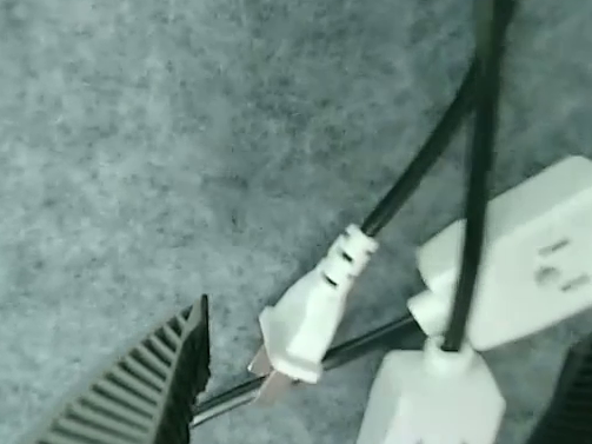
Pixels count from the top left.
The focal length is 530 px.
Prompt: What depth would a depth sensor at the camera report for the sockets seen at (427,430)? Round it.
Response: ~15cm.

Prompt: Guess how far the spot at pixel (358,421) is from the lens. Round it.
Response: ~17cm.

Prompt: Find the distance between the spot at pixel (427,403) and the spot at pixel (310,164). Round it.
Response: ~7cm.

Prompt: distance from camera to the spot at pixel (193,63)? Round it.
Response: ~13cm.

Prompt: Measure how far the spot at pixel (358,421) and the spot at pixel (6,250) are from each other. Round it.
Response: ~12cm.

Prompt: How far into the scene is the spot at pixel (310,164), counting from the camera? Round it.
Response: ~14cm.

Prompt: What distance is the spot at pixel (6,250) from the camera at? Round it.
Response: ~14cm.

